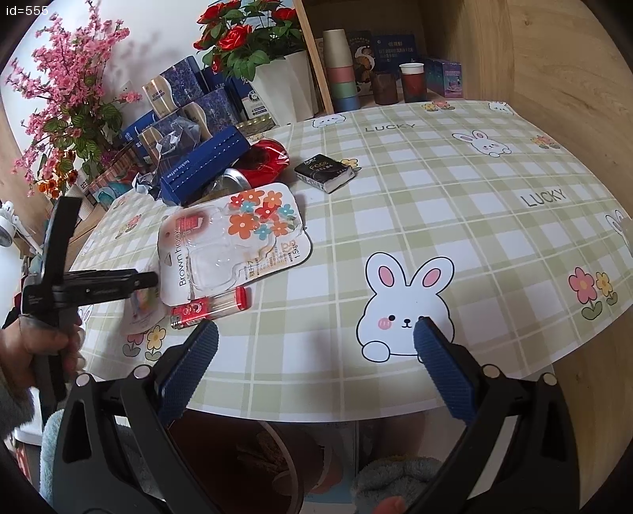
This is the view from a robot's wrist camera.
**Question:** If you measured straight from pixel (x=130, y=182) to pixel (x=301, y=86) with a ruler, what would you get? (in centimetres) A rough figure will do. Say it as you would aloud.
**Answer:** sixty-nine centimetres

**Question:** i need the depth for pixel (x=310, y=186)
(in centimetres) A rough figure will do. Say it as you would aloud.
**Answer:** thirty centimetres

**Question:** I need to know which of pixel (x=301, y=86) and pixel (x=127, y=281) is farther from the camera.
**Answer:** pixel (x=301, y=86)

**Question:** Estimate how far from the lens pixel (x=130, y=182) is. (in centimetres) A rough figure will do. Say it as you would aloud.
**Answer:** sixty-eight centimetres

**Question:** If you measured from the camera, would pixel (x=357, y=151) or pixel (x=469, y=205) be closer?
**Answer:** pixel (x=469, y=205)

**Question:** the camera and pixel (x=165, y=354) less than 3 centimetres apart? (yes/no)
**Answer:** no

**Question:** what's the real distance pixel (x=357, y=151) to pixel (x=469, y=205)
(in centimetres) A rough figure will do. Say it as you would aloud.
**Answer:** nineteen centimetres

